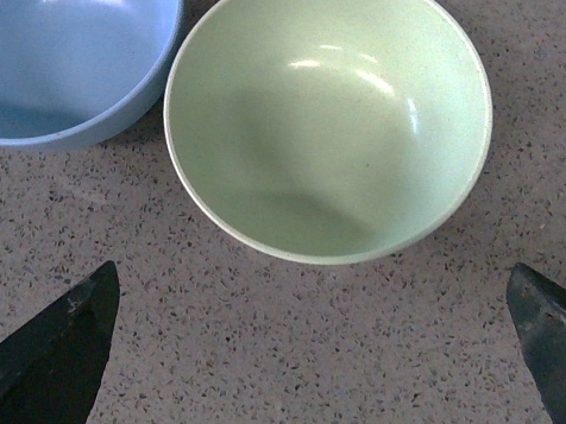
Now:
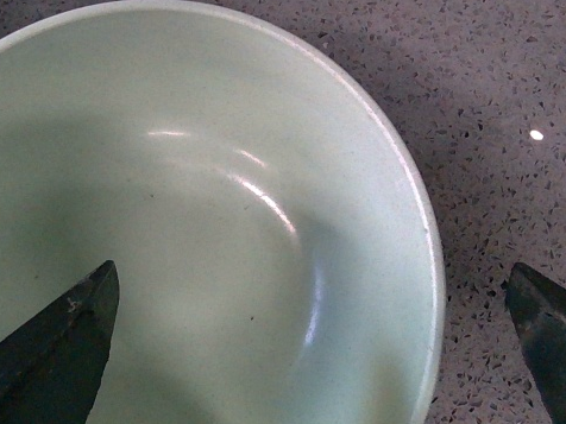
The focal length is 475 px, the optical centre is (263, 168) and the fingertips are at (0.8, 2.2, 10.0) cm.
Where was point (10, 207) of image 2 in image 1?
[223, 96]
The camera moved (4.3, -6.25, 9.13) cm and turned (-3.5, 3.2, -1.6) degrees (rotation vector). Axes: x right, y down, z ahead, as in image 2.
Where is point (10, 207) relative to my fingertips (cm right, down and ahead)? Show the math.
In image 1: (223, 96)
Lens distortion: small
With the camera's turn undone = (223, 96) rotated by (3.5, -3.2, 1.6) degrees = (198, 64)
Shift in x = 198 - 10 = 188 px
Pixels from centre = 198 - 263 = -65 px
Depth = (focal length · move right - pixels from centre · move ahead) / shift = (475 · 4.3 - (-65) · 9.13) / 188 = (2042.5 - (-593.45)) / 188 = 2635.95 / 188 = 14.0 cm
Right of the camera = (x - centre x) · depth / focal length = (10 - 263) · 14.0 / 475 = -7.5 cm
Down from the camera = (y - centre y) · depth / focal length = (207 - 168) · 14.0 / 475 = 1.1 cm
From the fingertips = (right, down, depth) - fingertips = (-7.5, 1.1, 14.0) - (0.8, 2.2, 10.0) = (-8.3, -1.1, 4.0) cm
Between the fingers? no
